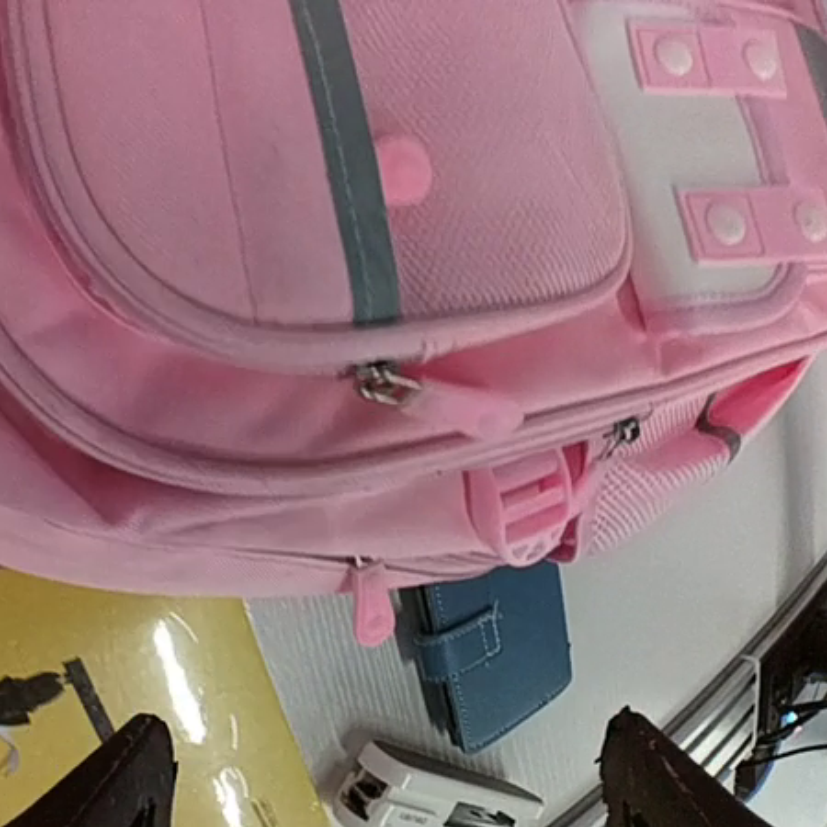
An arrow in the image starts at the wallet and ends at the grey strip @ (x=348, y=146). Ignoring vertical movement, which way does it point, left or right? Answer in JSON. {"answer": "left"}
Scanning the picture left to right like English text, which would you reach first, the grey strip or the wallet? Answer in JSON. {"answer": "the grey strip"}
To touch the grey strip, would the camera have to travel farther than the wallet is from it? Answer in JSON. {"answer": "no"}
